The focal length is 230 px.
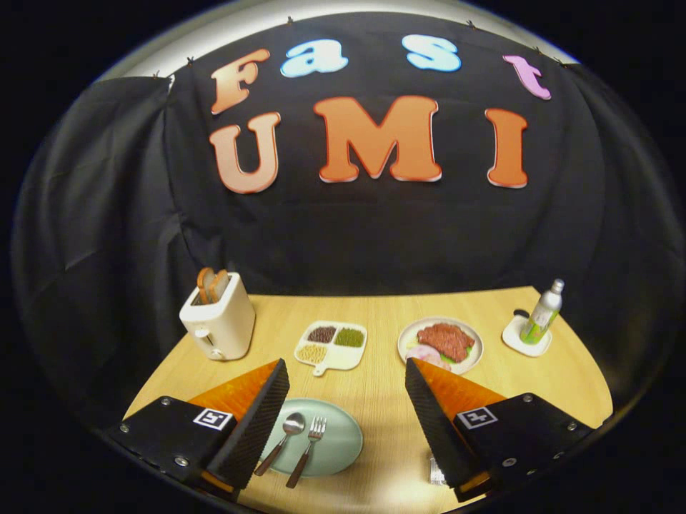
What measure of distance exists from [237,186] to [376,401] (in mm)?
836

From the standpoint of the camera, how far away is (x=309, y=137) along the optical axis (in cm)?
61.9

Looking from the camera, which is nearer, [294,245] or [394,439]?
[394,439]

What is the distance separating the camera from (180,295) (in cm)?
86.7

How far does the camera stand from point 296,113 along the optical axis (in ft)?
1.915

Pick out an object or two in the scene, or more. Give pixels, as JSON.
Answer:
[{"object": "plate", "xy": [343, 442]}, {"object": "holder", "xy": [434, 471]}]

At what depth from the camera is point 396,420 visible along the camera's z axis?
0.309 meters

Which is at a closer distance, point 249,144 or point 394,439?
point 394,439

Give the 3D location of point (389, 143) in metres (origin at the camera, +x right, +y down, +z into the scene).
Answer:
(0.128, -0.374, 0.586)

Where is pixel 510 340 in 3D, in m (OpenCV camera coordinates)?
(0.416, 0.235, 0.436)

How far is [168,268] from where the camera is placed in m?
0.798

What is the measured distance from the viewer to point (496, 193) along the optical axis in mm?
590

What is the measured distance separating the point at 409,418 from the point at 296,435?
20.1 cm

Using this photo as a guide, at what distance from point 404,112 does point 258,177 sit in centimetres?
51.9

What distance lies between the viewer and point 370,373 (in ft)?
1.432

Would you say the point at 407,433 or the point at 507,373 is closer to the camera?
the point at 407,433

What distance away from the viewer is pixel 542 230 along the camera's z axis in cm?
60.3

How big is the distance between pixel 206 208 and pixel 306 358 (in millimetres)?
749
